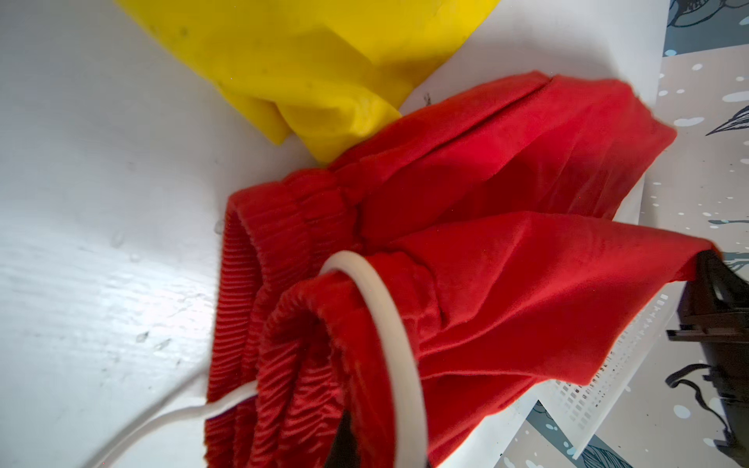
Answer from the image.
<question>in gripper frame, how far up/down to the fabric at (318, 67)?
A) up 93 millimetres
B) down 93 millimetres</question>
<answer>A</answer>
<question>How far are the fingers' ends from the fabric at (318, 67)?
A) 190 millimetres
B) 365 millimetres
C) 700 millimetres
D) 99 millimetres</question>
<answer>D</answer>
